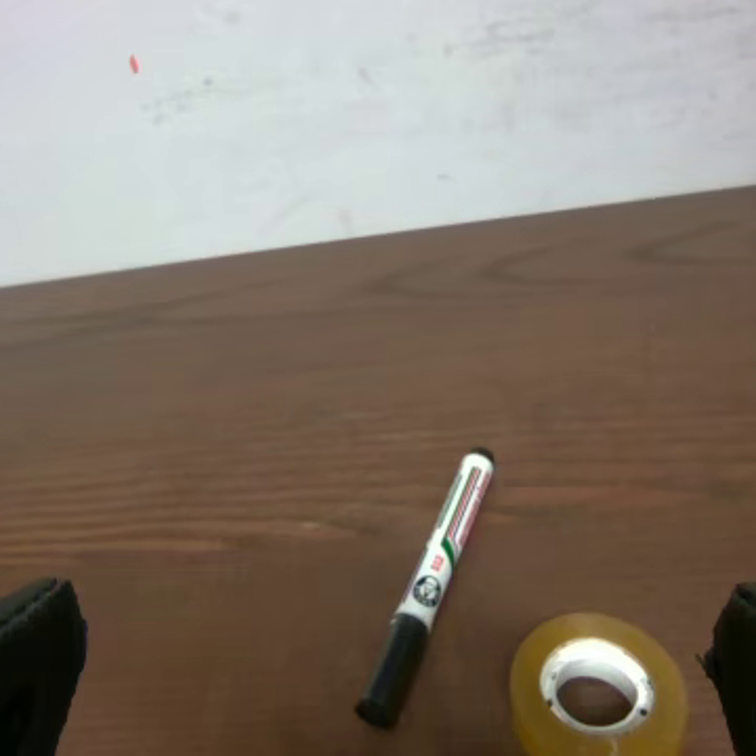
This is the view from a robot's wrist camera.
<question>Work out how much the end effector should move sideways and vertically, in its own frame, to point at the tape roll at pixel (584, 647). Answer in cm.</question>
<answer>Right: 6.7 centimeters and down: 11.2 centimeters.</answer>
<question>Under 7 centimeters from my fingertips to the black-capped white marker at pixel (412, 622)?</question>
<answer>No.</answer>
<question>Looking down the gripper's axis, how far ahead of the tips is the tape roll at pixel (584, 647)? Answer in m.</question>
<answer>About 0.097 meters.</answer>
